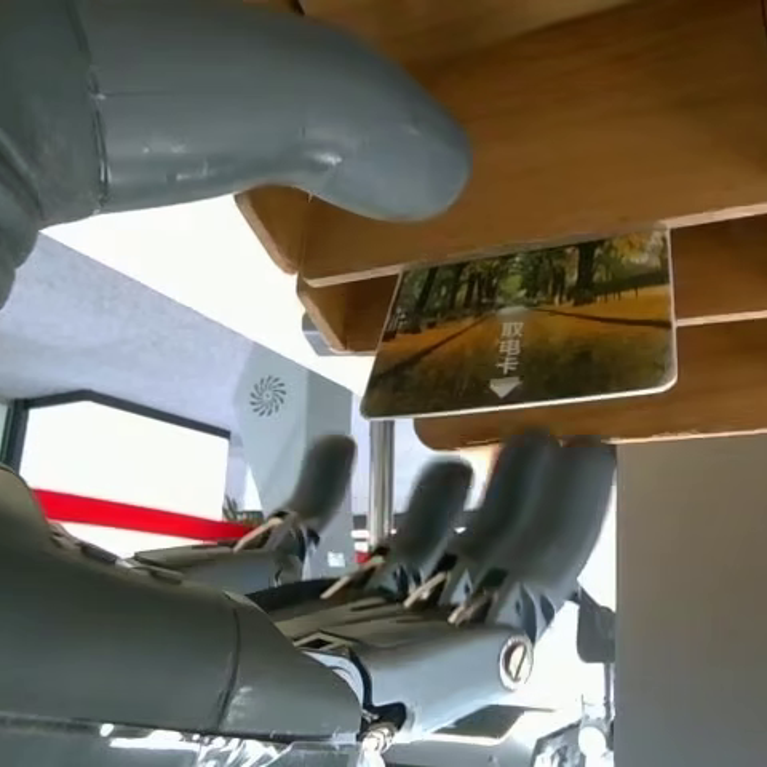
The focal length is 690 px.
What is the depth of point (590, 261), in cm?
12.8
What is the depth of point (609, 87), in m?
0.138
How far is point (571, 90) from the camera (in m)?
0.142
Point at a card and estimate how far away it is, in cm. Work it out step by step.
Position in the image: (537, 326)
Opposite edges: (381, 342), (672, 309)
Span in the image = √((672 − 381)² + (342 − 309)²) = 293 px
Actual span ≈ 5.3 cm
Depth = focal length × actual span ÷ span in the image = 690 × 5.3 ÷ 293 = 12.5 cm
